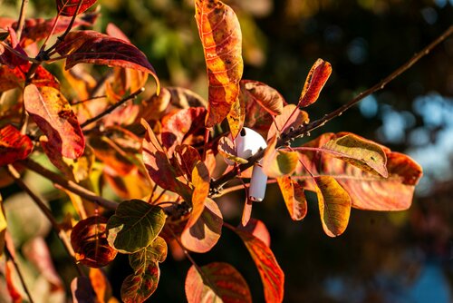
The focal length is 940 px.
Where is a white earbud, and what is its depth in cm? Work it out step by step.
Location: (247, 151)
Edges: (245, 127), (260, 200)
Apparent span = √((260 − 245)² + (200 − 127)²) = 75 px
Real span ≈ 3.0 cm
Distance from the camera = focal length × real span / apparent span = 940 × 3.0 / 75 = 37.6 cm
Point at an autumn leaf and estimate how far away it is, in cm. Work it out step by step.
Location: (103, 52)
Edges: (61, 43), (153, 68)
Apparent span = √((153 − 61)² + (68 − 43)²) = 95 px
Real span ≈ 3.8 cm
Distance from the camera = focal length × real span / apparent span = 940 × 3.8 / 95 = 37.6 cm
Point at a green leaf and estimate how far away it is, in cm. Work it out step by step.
Location: (359, 153)
Edges: (329, 141), (385, 164)
Apparent span = √((385 − 329)² + (164 − 141)²) = 61 px
Real span ≈ 2.4 cm
Distance from the camera = focal length × real span / apparent span = 940 × 2.4 / 61 = 37.0 cm
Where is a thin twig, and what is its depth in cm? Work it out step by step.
Location: (46, 214)
Edges: (10, 165), (82, 275)
Apparent span = √((82 − 10)² + (275 − 165)²) = 131 px
Real span ≈ 6.3 cm
Distance from the camera = focal length × real span / apparent span = 940 × 6.3 / 131 = 45.2 cm
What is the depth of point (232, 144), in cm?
37.6
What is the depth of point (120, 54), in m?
0.367
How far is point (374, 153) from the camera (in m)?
0.363
